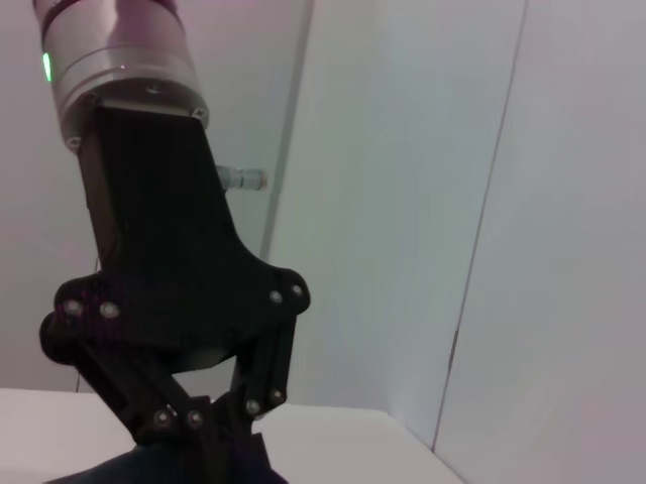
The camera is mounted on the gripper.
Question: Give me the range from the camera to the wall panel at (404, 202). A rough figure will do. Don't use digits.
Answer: eighty-five centimetres

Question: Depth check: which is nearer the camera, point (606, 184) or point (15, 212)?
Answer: point (606, 184)

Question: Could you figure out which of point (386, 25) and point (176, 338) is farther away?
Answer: point (386, 25)

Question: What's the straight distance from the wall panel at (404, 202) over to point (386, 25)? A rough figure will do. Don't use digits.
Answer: thirty-one centimetres

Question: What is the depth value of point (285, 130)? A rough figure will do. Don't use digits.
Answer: one hundred forty-four centimetres

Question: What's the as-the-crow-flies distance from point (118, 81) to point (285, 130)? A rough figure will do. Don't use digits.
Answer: one hundred twenty-four centimetres

